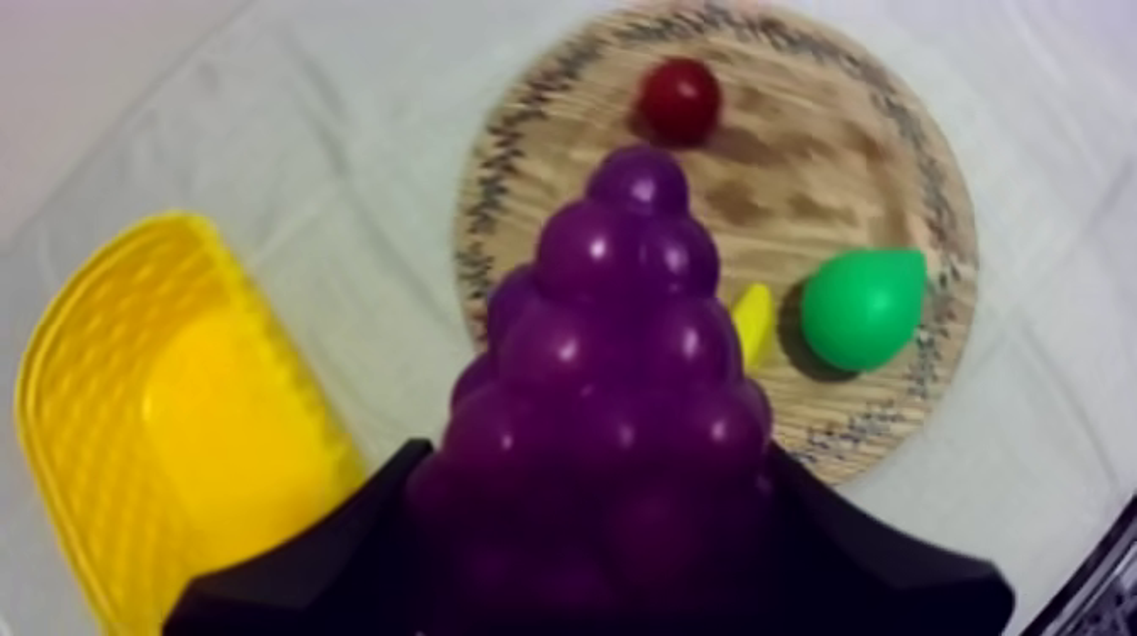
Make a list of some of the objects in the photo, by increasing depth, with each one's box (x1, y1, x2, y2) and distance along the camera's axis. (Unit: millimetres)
green toy fruit: [802, 249, 927, 372]; 313 mm
red ball: [638, 58, 722, 145]; 361 mm
round wooden board: [455, 3, 978, 484]; 390 mm
yellow plastic basket: [15, 213, 364, 636]; 398 mm

